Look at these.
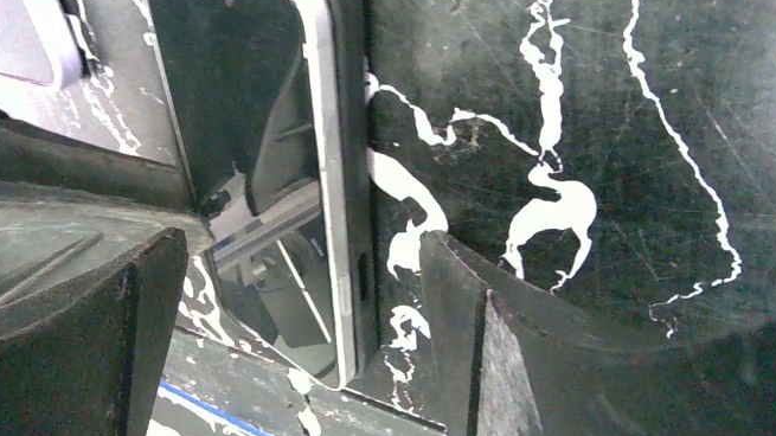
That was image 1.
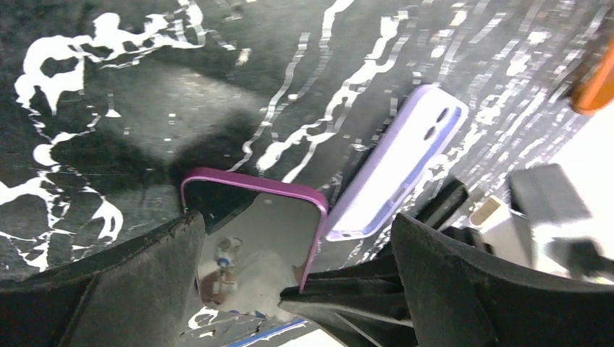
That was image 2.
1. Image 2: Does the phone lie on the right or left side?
right
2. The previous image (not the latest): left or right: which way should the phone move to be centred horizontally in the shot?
right
